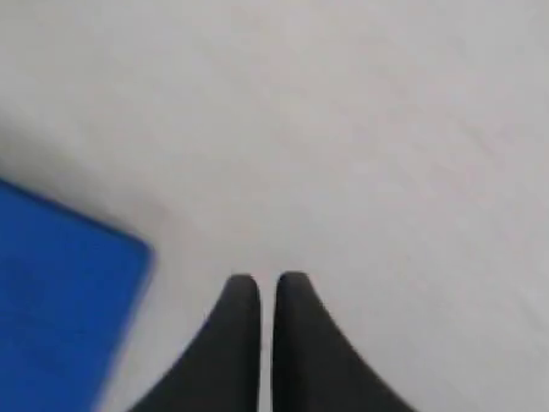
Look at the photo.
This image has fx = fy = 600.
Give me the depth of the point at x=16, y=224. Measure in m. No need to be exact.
0.16 meters or so.
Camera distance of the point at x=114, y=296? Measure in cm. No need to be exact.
Estimated at 17 centimeters.
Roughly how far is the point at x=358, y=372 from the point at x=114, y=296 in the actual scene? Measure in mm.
I'd say 100 millimeters.
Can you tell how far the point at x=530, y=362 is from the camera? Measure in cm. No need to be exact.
Depth: 17 centimeters.
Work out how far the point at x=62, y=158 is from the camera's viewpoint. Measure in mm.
The camera is 169 millimeters from the point at x=62, y=158.
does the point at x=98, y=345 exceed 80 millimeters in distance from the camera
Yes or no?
Yes.
